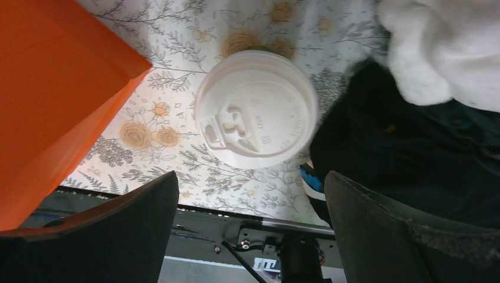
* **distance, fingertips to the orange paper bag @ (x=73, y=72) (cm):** 15.3
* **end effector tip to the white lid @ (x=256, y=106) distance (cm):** 5.0
